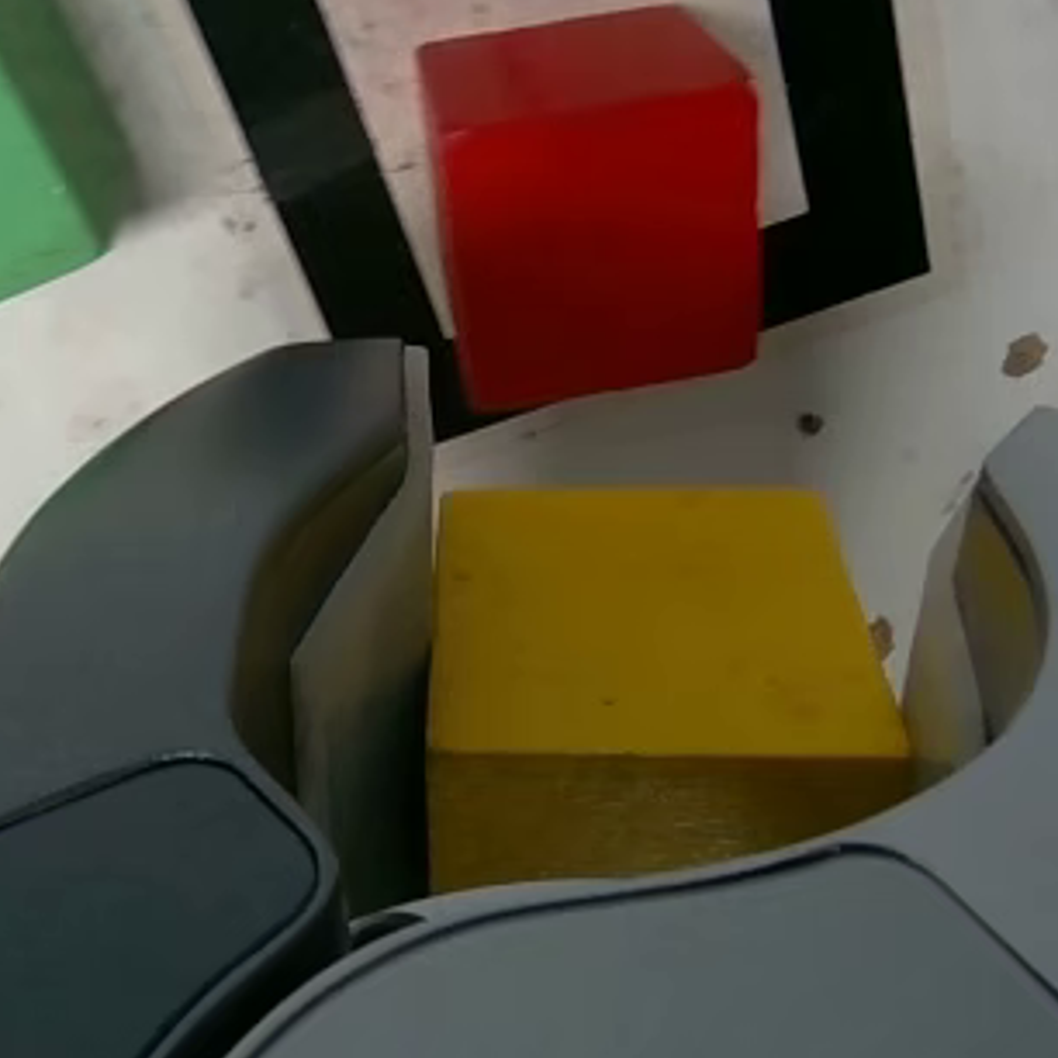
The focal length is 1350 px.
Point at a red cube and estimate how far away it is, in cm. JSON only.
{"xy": [592, 202], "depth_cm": 17.1}
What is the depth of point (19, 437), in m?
0.23
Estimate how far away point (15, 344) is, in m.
0.22
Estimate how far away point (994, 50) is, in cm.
20.3
